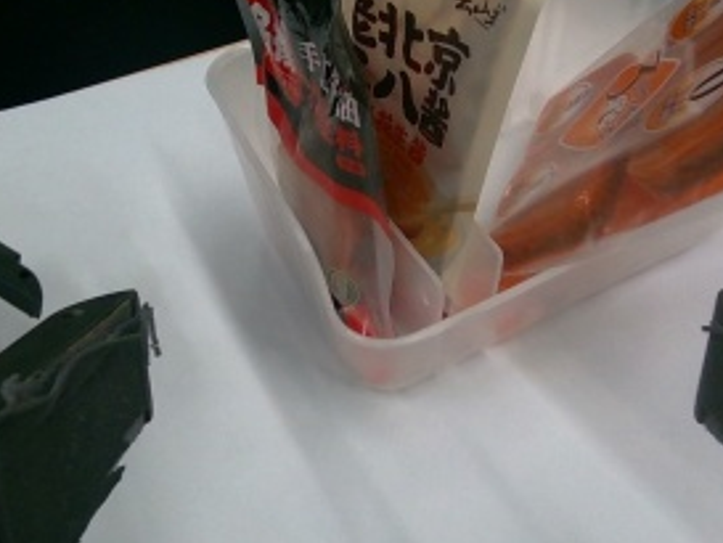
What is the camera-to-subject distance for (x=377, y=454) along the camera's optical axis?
226 millimetres

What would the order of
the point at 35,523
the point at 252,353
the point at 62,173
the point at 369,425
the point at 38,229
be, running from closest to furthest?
1. the point at 35,523
2. the point at 369,425
3. the point at 252,353
4. the point at 38,229
5. the point at 62,173

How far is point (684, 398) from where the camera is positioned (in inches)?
9.18

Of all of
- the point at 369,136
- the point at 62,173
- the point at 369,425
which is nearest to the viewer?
the point at 369,136

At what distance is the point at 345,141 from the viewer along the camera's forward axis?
178 millimetres

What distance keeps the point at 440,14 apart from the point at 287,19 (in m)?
0.048

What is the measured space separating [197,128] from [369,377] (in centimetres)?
21.9

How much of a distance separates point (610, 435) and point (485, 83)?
0.148 meters

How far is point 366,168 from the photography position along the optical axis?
0.178 metres

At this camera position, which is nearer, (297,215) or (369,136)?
(369,136)

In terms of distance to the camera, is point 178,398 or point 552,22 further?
point 552,22

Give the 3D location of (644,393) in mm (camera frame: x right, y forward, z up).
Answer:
(118, 236, -51)

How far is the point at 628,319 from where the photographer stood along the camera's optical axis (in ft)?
0.851

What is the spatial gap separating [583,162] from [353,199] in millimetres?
103

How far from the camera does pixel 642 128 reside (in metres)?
0.210

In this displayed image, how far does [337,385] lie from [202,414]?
0.188 feet

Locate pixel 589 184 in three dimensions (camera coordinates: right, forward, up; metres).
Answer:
(0.089, 0.224, 0.034)

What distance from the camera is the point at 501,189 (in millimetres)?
316

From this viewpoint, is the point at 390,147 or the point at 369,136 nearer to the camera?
the point at 369,136

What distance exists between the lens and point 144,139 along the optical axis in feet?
1.184

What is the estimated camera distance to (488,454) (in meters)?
0.223

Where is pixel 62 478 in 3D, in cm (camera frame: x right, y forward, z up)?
(-3.5, 6.6, -2.4)

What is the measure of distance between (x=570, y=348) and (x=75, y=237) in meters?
0.257
